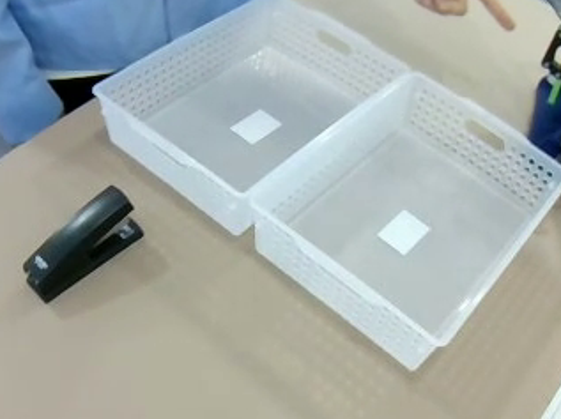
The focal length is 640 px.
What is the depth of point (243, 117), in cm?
71.9
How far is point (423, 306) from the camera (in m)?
0.600
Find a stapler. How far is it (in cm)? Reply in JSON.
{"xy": [84, 241], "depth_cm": 56.1}
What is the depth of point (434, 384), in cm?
56.1
